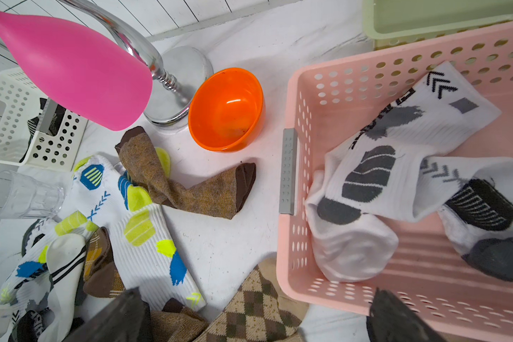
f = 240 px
- Aim at the pink plastic basket located at column 330, row 78 image vertical direction: Up.
- the pink plastic basket located at column 330, row 78 distance to camera: 25.4cm.
- the pink plastic basket located at column 330, row 78 side relative to gripper (left/right): Right.
